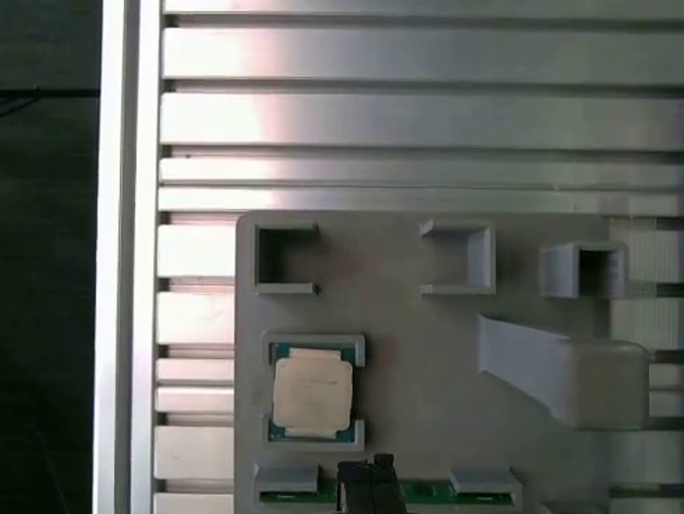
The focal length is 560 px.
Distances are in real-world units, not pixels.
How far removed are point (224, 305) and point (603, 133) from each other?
0.25 m

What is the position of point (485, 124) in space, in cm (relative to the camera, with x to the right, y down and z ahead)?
(8.6, -7.9, 33.3)

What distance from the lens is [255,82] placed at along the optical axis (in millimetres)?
335

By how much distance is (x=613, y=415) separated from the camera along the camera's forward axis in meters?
0.18

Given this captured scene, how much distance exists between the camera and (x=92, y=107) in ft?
3.97

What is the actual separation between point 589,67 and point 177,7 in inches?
9.92

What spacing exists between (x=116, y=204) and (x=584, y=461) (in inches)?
12.39

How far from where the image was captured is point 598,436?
1.050 feet

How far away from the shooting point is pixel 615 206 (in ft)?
1.09

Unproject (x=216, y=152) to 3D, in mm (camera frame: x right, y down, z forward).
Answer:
(-76, -63, 335)

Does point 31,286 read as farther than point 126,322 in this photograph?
Yes

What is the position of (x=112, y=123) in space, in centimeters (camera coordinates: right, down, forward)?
(-13.8, -8.0, 33.1)

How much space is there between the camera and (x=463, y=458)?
1.042 ft

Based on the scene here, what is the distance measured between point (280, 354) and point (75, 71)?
115.8 cm

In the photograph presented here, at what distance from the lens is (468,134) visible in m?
0.33

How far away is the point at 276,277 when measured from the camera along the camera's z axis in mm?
321

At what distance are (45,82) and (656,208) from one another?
1.27 meters

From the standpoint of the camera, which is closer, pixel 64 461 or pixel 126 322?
pixel 126 322

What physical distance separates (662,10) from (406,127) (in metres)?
0.17

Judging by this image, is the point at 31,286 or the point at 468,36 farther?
the point at 31,286

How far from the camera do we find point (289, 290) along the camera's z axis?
28.2 cm
